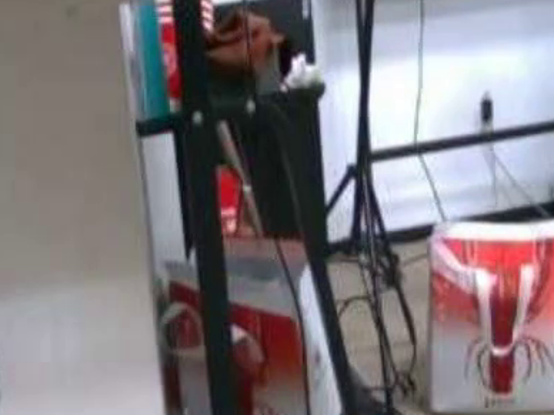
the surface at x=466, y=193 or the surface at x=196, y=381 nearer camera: the surface at x=196, y=381
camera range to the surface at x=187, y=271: 111.1 cm
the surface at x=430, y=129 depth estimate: 308.4 cm
